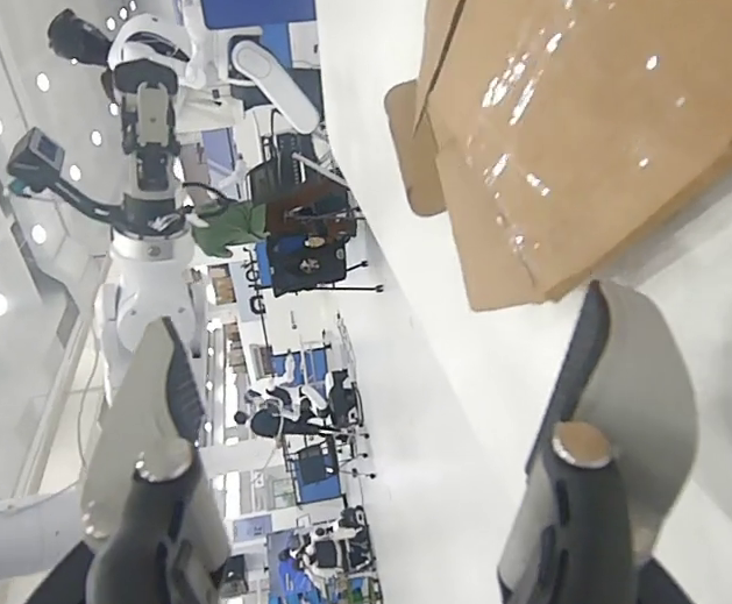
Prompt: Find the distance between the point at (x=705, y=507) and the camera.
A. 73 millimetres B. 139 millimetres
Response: B. 139 millimetres

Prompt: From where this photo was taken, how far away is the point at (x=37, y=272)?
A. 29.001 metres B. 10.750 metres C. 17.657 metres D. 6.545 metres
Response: D. 6.545 metres

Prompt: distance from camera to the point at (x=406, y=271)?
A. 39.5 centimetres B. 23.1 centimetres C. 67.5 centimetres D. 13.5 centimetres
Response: A. 39.5 centimetres

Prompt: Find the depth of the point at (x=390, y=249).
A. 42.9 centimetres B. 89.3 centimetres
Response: A. 42.9 centimetres

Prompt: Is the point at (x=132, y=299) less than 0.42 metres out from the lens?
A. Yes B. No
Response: B. No

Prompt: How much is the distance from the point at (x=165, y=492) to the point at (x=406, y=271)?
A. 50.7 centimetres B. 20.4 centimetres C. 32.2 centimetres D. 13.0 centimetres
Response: C. 32.2 centimetres

